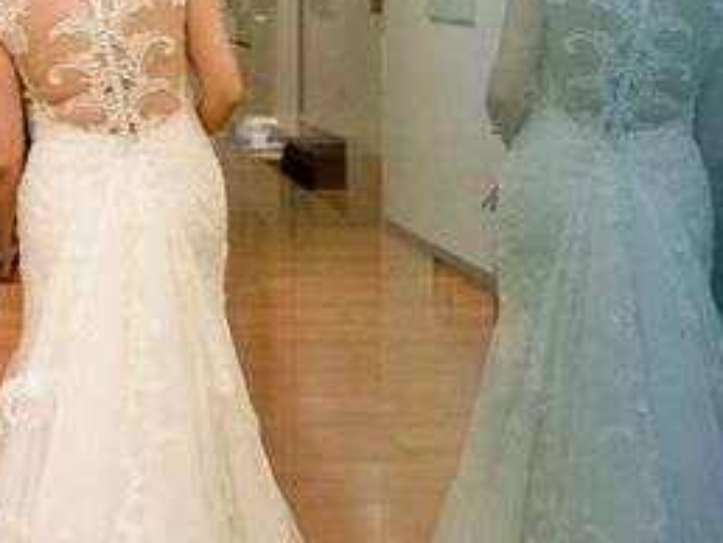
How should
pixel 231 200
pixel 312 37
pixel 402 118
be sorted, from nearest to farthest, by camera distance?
1. pixel 402 118
2. pixel 312 37
3. pixel 231 200

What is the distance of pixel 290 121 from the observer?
5.37 metres

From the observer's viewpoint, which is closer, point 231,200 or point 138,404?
point 138,404

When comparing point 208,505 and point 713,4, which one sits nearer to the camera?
point 713,4

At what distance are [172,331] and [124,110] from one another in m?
0.40

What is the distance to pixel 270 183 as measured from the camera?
19.0 ft

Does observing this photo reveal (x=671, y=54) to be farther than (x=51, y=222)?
No

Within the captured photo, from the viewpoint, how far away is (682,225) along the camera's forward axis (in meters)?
2.33

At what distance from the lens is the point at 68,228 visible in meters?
4.10

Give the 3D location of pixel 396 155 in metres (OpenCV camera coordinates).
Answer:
(0.06, -0.20, 3.99)

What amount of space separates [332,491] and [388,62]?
109cm

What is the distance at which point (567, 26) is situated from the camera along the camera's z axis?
2763mm

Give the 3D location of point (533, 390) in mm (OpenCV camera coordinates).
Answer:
(218, 151, 2976)

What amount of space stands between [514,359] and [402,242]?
0.86 meters

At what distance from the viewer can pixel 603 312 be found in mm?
2678

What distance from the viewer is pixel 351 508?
4.61 m

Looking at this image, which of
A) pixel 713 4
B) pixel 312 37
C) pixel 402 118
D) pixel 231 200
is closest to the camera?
pixel 713 4

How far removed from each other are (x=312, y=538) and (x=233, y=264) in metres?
1.53

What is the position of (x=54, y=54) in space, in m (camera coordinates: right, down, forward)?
(-0.54, -0.38, 4.08)

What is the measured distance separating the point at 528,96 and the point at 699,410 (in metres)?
0.80

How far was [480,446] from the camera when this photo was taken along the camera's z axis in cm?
324

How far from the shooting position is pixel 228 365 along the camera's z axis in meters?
4.22

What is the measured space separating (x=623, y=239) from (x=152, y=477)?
164 centimetres
